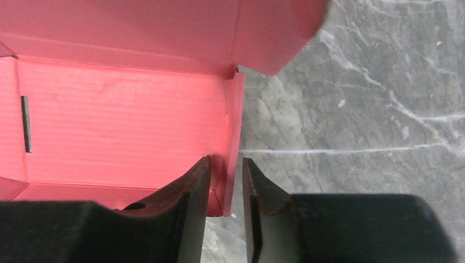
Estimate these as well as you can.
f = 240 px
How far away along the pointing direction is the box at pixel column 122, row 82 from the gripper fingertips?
0.030 metres more.
